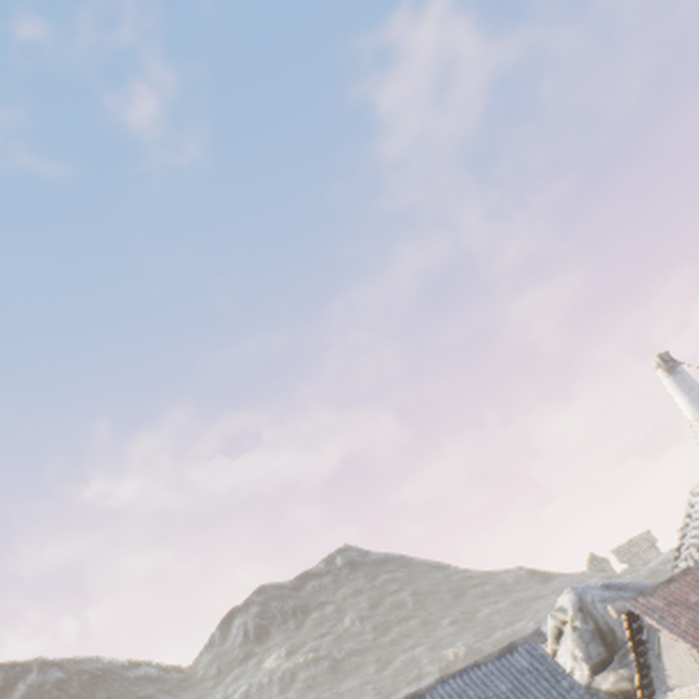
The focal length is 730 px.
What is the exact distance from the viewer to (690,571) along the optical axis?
21.4 m

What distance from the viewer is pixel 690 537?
1149 inches

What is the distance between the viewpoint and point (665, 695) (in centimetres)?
2088

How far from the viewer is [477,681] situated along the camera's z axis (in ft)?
58.9

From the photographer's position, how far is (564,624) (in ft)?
94.3

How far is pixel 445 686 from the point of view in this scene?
1798 cm

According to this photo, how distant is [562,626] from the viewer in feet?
94.5

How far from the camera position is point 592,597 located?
28.4 metres

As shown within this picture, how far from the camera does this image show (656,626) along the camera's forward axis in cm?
1967
